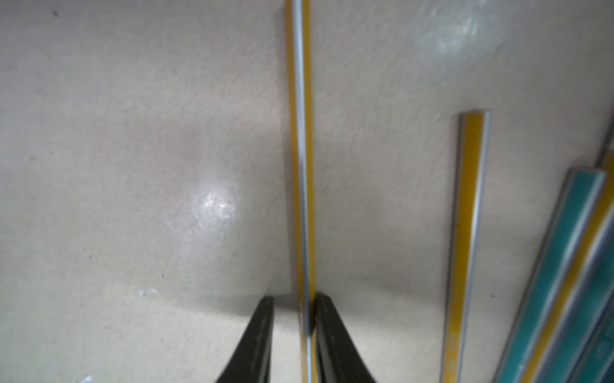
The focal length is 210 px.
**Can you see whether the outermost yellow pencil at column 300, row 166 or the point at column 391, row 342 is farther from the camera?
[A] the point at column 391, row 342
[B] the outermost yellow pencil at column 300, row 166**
A

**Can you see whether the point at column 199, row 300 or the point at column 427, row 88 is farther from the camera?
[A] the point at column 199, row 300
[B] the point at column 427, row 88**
A

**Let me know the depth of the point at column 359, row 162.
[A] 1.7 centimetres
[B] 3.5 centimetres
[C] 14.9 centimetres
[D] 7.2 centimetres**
D

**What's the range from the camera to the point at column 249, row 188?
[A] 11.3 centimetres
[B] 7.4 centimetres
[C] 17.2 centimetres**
B

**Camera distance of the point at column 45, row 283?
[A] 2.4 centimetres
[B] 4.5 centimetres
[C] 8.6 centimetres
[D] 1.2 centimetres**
C

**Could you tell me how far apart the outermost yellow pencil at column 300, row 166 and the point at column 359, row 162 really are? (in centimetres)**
2.0 centimetres

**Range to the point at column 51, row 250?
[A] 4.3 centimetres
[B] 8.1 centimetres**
B

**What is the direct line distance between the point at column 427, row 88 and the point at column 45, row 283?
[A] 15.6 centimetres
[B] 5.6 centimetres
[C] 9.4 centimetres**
A

